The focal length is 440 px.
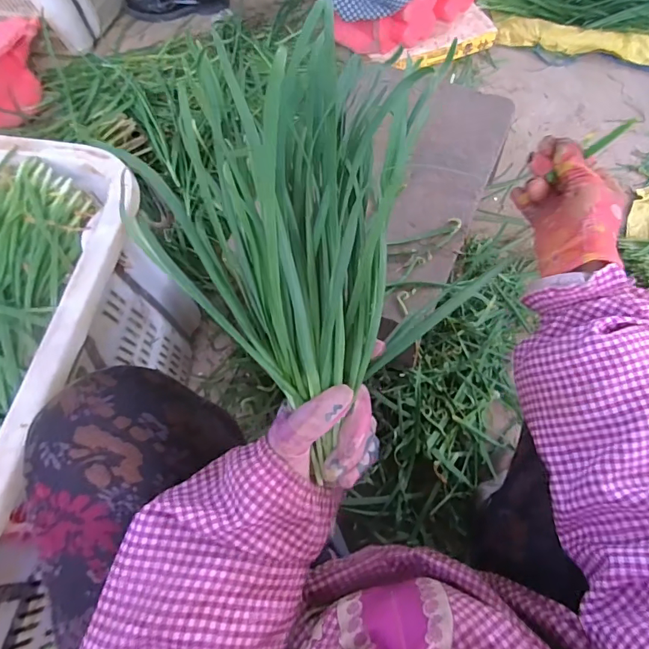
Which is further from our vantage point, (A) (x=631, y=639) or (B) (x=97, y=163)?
(B) (x=97, y=163)

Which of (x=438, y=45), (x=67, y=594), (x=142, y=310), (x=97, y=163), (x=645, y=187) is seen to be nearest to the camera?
(x=67, y=594)

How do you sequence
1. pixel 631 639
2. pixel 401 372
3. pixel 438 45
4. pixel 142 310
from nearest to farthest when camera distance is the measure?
pixel 631 639, pixel 142 310, pixel 401 372, pixel 438 45

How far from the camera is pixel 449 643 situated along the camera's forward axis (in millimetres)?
292

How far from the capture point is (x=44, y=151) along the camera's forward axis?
500mm

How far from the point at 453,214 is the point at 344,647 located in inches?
18.77

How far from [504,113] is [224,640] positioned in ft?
2.302

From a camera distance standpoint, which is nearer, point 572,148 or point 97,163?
point 572,148

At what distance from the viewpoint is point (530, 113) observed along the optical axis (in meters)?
0.889

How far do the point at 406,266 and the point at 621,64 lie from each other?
897mm

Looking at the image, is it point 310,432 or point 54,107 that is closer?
point 310,432

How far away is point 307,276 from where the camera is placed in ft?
1.042

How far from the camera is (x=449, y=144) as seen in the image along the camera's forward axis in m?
0.631

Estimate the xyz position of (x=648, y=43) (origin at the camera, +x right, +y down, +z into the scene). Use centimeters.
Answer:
(81.4, -70.5, 91.4)

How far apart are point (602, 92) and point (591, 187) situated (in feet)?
2.697

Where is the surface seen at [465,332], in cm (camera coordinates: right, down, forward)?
(23.6, 1.0, 70.5)

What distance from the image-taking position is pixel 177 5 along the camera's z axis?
1.068 meters

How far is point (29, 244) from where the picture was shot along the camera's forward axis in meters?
0.480

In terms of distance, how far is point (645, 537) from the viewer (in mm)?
281

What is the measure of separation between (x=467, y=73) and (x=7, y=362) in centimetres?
100.6

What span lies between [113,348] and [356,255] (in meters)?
0.330

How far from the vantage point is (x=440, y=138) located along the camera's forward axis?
638 mm

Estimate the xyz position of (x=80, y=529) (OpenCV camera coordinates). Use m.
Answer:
(-0.161, 0.135, 0.354)
